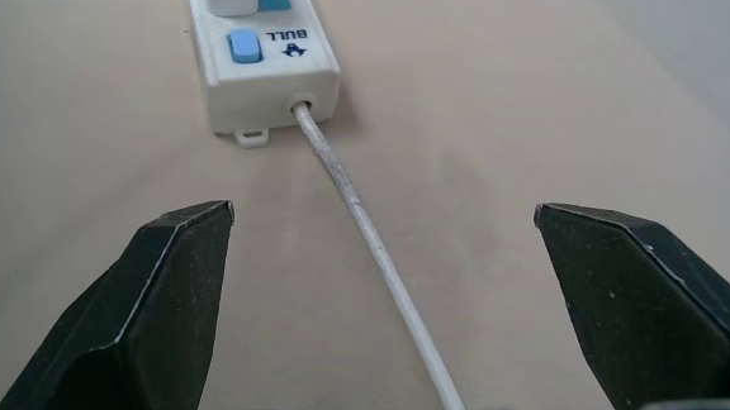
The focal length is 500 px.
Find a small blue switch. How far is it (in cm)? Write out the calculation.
Pixel: (243, 42)
Edges: (229, 49), (259, 43)
Apparent size = sqrt((259 - 229)^2 + (49 - 43)^2) = 31 px
Real size: about 1.3 cm
Distance = focal length * real size / apparent size = 500 * 1.3 / 31 = 21.0 cm
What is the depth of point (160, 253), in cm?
7.0
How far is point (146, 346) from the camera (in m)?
0.06
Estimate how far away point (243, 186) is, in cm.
22.5
